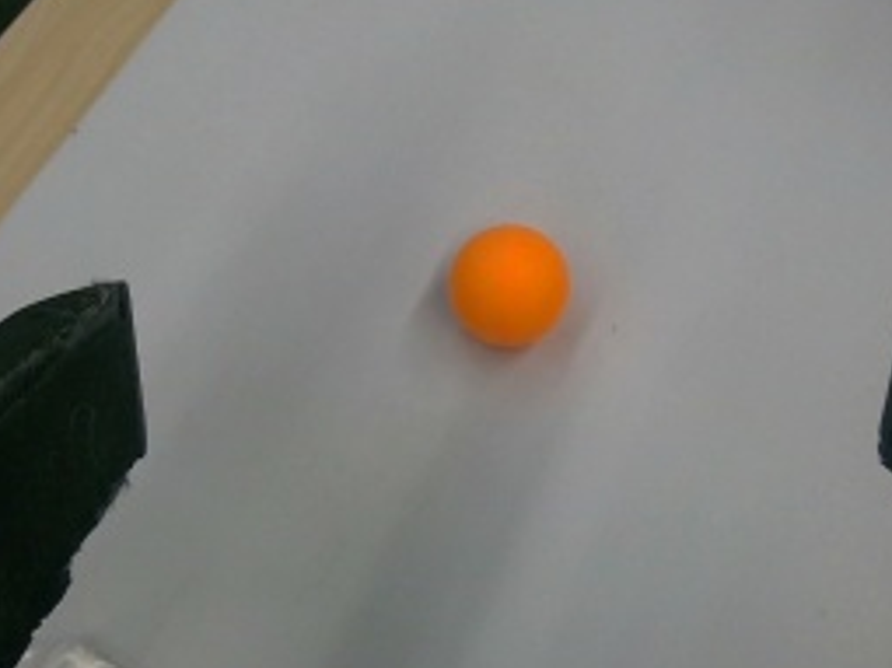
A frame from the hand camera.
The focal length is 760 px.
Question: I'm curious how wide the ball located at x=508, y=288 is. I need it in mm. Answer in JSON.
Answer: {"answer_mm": 41}

